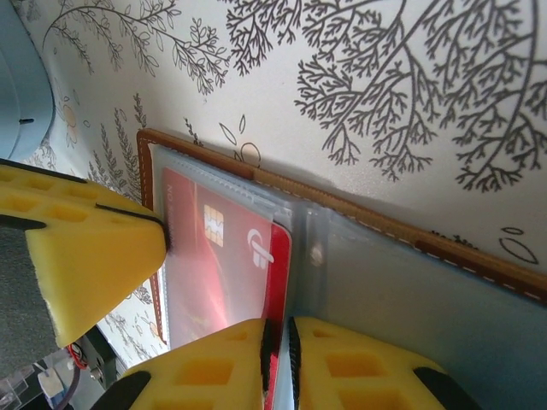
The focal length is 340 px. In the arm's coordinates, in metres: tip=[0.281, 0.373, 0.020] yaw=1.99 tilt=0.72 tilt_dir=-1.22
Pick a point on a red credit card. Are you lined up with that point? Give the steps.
Red credit card: at (218, 273)
Going straight down, the gripper lands at: (280, 331)
Gap right in the image ≈ -0.022 m
Gap up in the image ≈ 0.011 m
Image right, in the arm's axes = (cos(yaw), sin(yaw)) = (cos(1.99), sin(1.99)) = (-0.407, 0.913)
Image up, in the arm's axes = (-sin(yaw), cos(yaw)) = (-0.913, -0.407)
Move = gap right · image right + gap up · image up = -0.022 · (-0.407, 0.913) + 0.011 · (-0.913, -0.407) = (-0.001, -0.025) m
New position = tip + move = (0.281, 0.373) + (-0.001, -0.025) = (0.280, 0.348) m
Length of the move = √((-0.001)² + (-0.025)²) = 0.025 m
Lined up (within 0.02 m)? 0.025 ≥ 0.02, so no
